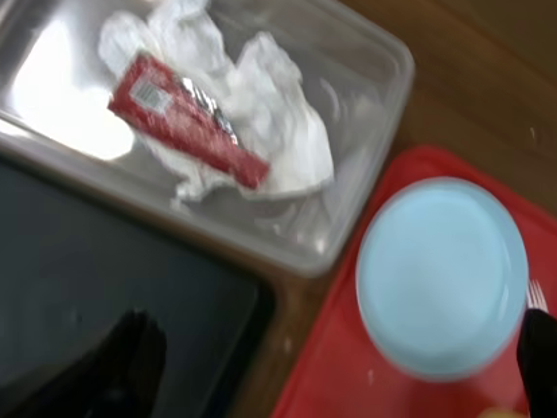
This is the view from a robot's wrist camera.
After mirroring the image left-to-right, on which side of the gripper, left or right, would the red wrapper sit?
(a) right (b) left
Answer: a
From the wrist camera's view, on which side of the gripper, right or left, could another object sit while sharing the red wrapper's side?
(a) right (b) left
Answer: b
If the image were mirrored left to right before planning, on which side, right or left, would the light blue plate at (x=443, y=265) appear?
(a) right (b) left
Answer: b
